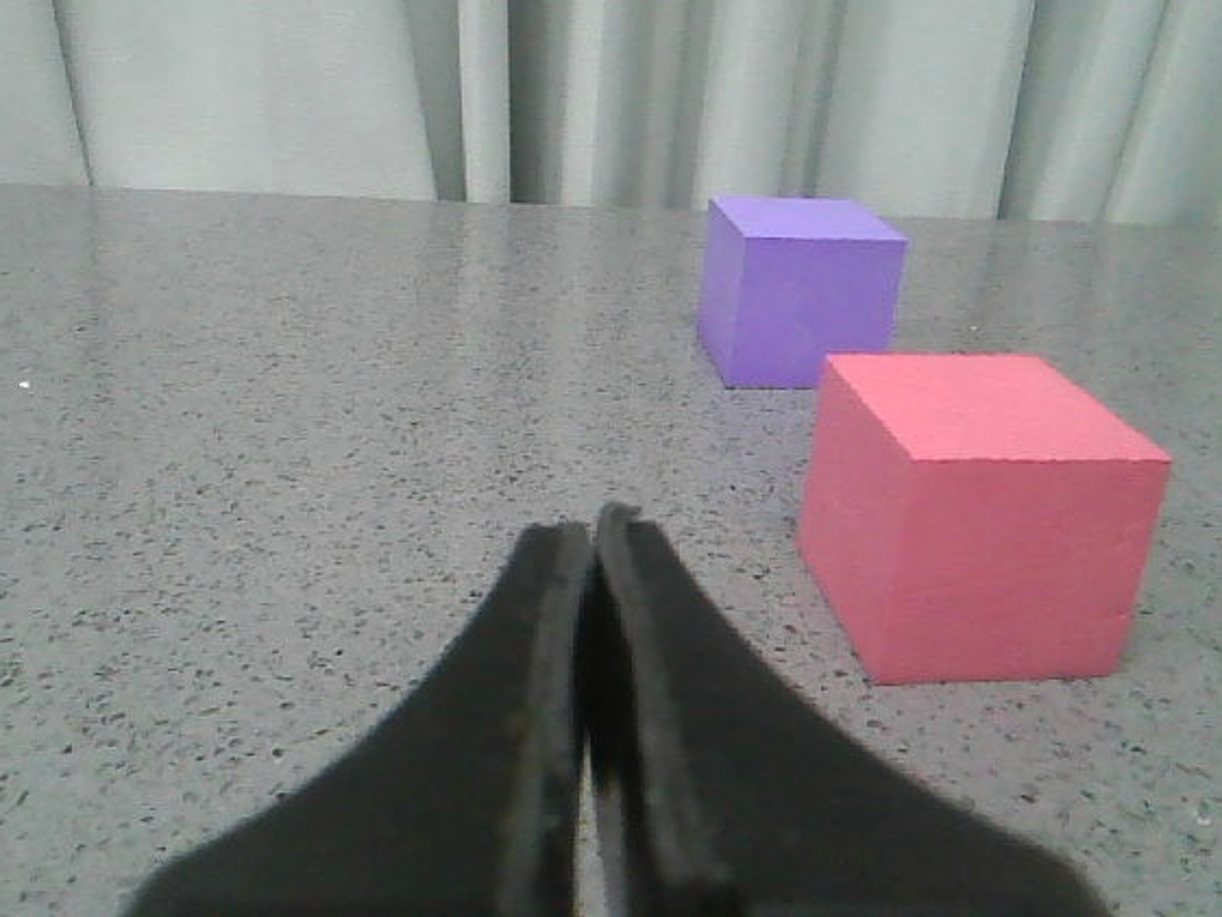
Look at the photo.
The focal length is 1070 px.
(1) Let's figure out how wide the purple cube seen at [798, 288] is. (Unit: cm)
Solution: 8.0 cm
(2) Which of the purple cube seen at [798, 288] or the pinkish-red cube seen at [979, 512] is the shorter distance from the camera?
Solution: the pinkish-red cube
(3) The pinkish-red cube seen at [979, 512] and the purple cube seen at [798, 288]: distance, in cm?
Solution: 16.6 cm
